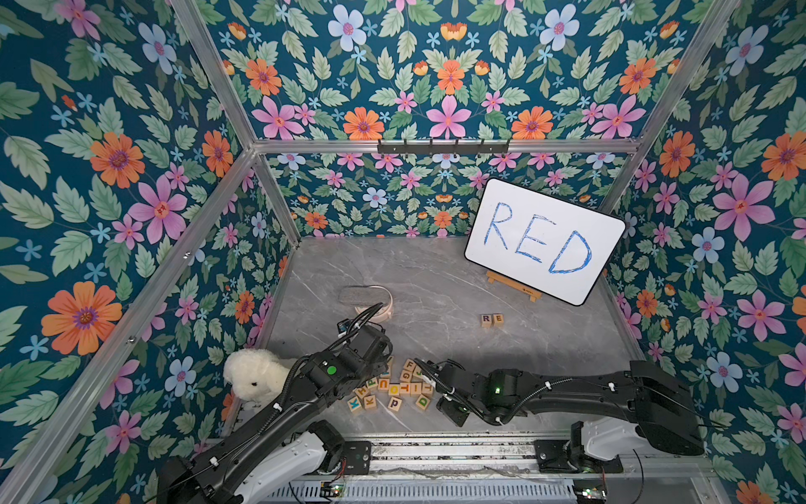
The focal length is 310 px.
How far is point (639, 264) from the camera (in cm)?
98.7
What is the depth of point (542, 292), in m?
1.005
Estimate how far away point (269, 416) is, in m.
0.460
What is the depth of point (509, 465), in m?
0.741
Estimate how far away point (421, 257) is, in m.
1.166
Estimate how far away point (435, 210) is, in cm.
116.4
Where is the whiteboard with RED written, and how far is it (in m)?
(560, 249), 0.936 m
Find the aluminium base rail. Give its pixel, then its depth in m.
(413, 456), 0.764 m
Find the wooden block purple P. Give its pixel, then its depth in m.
(394, 404), 0.810 m
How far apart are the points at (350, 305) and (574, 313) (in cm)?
73.1
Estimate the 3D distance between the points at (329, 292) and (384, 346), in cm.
52.8
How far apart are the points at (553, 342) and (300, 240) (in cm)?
101.2
